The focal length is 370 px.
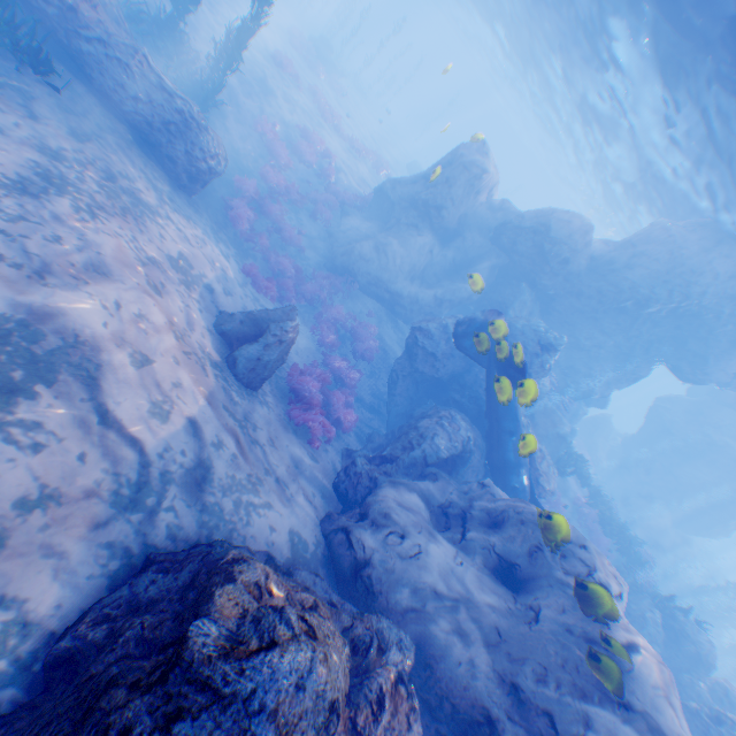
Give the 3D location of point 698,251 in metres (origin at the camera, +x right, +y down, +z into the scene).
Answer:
(15.41, -5.44, 17.16)

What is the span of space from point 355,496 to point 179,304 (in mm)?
6161

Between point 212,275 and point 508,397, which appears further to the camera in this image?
point 212,275

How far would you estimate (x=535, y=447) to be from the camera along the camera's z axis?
24.0 feet

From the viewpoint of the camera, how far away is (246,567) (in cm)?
368

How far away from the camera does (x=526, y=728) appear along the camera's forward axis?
17.8 ft

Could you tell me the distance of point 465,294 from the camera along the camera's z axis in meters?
18.7

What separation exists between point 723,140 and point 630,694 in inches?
668

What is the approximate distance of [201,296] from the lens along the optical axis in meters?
9.64

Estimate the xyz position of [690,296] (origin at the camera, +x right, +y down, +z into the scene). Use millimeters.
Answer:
(15340, -3418, 17500)

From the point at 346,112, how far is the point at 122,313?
112ft

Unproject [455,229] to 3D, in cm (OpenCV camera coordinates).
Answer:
(455, -717, 1903)

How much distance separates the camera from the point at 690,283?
17359 mm

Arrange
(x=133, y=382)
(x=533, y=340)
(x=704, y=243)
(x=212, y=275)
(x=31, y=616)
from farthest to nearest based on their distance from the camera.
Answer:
1. (x=704, y=243)
2. (x=533, y=340)
3. (x=212, y=275)
4. (x=133, y=382)
5. (x=31, y=616)

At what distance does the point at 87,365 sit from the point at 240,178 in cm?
1316

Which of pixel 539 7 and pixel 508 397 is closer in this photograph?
pixel 508 397

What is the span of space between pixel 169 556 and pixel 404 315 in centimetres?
1565

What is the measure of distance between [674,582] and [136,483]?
120 feet

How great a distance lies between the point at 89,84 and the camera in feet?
32.9

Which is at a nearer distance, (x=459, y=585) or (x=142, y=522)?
(x=142, y=522)

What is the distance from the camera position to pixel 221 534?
5.49 m

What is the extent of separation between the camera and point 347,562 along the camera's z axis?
729 cm

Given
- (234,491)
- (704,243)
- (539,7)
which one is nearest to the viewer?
(234,491)
